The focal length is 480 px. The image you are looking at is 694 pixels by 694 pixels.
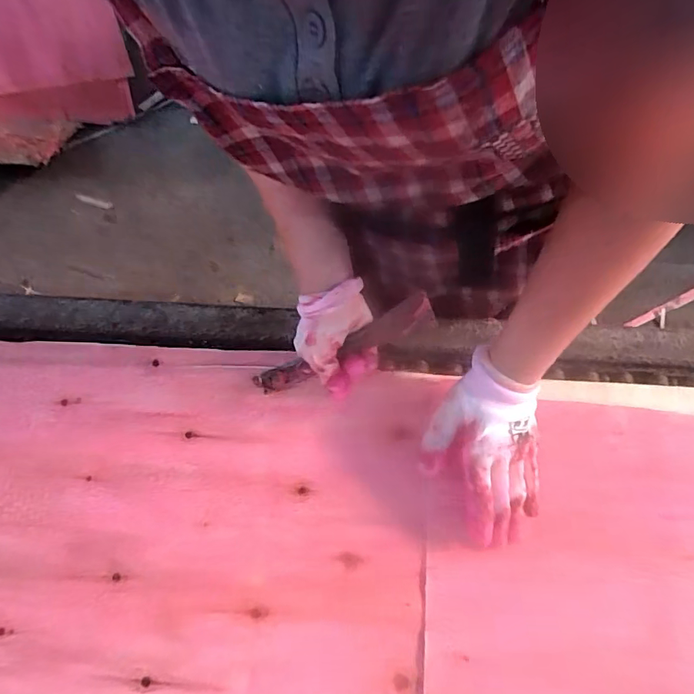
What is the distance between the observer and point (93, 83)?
162.1cm

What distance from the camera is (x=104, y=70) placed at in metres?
1.616

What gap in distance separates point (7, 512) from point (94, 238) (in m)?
1.218

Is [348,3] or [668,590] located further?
[668,590]

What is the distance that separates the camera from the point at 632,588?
466mm

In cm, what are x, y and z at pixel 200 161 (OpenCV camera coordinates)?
(-49.7, -62.7, 164.1)

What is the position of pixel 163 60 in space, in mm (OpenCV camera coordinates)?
(-97, -152, 257)

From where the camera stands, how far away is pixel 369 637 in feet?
1.436

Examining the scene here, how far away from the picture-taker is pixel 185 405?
0.529m

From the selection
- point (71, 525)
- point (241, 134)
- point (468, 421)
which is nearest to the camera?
point (241, 134)

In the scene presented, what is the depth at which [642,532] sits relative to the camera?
1.588 feet

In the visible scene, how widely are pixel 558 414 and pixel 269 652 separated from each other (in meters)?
0.371

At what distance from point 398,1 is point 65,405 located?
0.517 meters

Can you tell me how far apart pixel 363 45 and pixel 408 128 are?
39mm

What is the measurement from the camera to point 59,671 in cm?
43.5

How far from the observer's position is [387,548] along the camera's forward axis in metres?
0.469

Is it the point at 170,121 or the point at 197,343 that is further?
the point at 170,121

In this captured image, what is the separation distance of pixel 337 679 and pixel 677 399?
1.494ft

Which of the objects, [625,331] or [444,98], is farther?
[625,331]

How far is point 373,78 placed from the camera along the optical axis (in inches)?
8.14

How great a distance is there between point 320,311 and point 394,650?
314mm

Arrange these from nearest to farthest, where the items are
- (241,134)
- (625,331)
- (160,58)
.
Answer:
(160,58) < (241,134) < (625,331)

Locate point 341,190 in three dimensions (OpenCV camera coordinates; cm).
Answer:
(-0.4, -11.2, 34.7)
